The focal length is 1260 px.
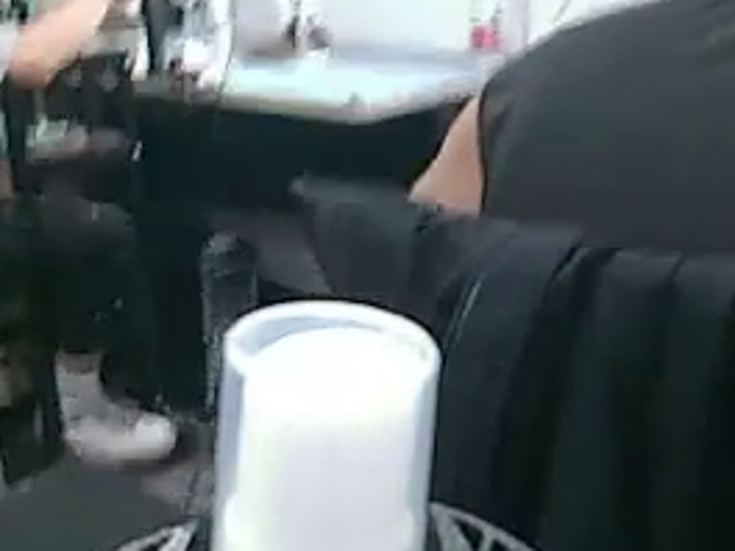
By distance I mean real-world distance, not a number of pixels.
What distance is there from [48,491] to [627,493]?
32.9 cm

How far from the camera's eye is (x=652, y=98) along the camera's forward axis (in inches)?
30.07

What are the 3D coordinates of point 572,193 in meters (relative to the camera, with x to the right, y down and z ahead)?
(0.126, -0.050, 0.776)

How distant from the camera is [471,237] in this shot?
71.3 cm

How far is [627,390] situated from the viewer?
2.190 ft

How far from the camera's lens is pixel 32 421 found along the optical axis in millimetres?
2146

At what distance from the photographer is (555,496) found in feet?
2.263

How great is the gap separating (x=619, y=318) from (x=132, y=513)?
0.945ft

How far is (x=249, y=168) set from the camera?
6.452 ft

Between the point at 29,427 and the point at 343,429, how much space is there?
6.981 feet

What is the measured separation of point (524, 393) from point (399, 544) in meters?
0.567

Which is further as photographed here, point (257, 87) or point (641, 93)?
point (257, 87)

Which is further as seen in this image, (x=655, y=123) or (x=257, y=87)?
(x=257, y=87)

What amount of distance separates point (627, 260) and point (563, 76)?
19.3 centimetres

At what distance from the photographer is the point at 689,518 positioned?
67.6 cm

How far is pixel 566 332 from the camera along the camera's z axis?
2.214ft

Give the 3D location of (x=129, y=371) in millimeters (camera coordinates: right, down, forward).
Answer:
(-397, 161, 2106)

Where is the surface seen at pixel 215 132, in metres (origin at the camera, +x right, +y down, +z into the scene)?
(-0.236, -0.223, 1.974)

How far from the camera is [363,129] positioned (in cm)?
185.5

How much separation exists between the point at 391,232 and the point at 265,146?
3.981ft
